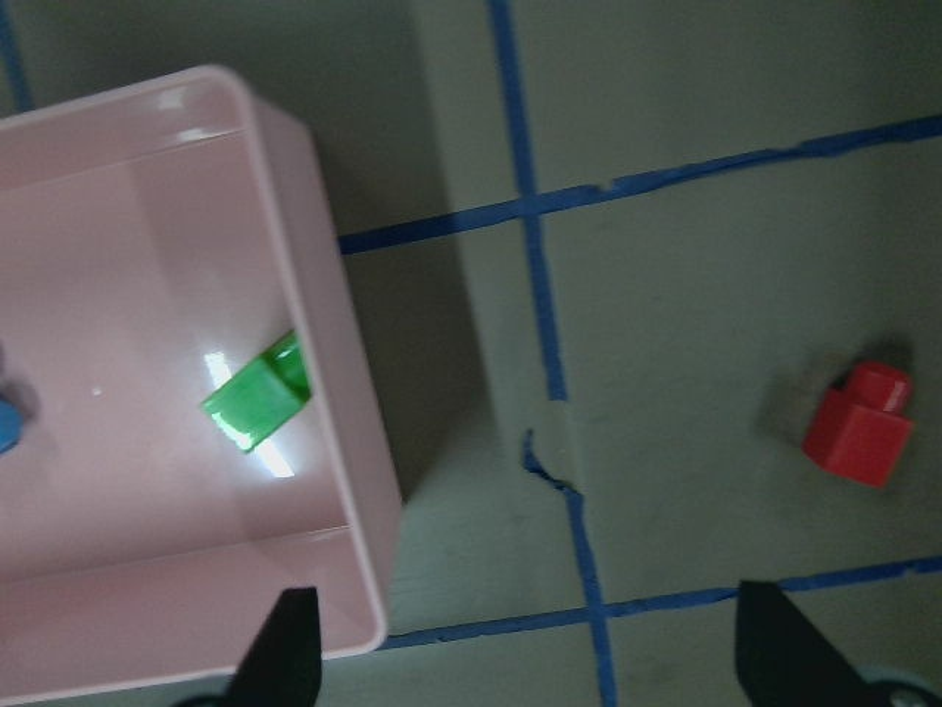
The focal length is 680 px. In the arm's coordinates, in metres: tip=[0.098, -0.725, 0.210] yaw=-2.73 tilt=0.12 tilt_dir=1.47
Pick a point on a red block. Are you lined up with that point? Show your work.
Red block: at (858, 433)
Where the gripper would land: (520, 375)
Gap right in the picture: about 0.169 m
Gap up in the picture: about -0.026 m
Picture right, in the arm's axes = (cos(yaw), sin(yaw)) = (cos(-2.73), sin(-2.73)) = (-0.916, -0.400)
Picture up, in the arm's axes = (-sin(yaw), cos(yaw)) = (0.400, -0.916)
Move = gap right * picture right + gap up * picture up = 0.169 * (-0.916, -0.400) + (-0.026) * (0.400, -0.916) = (-0.165, -0.044) m
Target = tip + move = (0.098, -0.725) + (-0.165, -0.044) = (-0.067, -0.769) m
Length of the move = sqrt((-0.165)^2 + (-0.044)^2) = 0.171 m
Lined up (within 0.02 m)? 0.171 >= 0.02, so no
